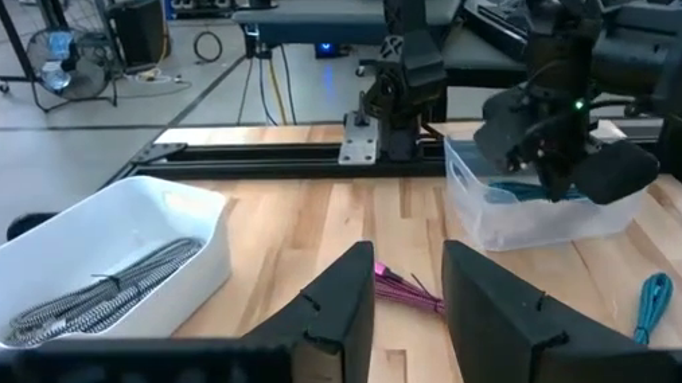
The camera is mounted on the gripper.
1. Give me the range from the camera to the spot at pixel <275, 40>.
around 94.6 cm
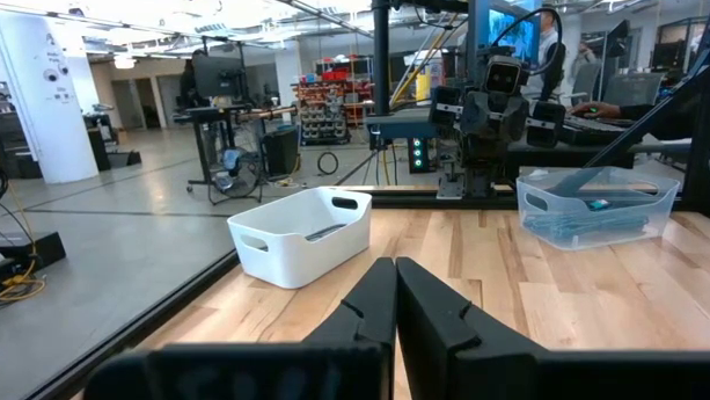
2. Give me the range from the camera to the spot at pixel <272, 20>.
around 396.7 cm
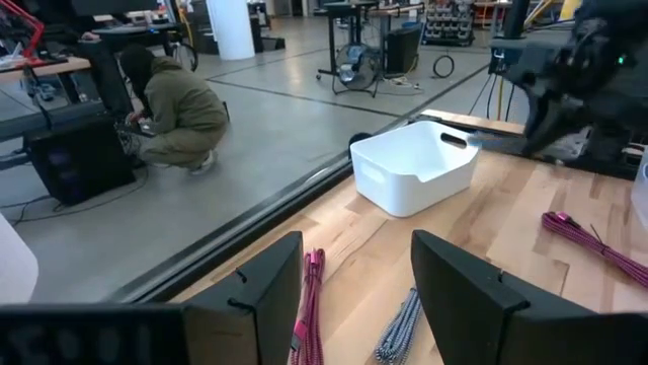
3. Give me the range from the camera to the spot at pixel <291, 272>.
around 8.7 cm
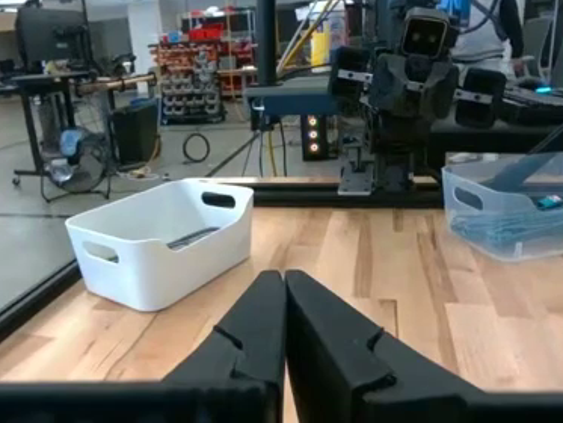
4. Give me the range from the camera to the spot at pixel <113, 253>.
around 40.6 cm
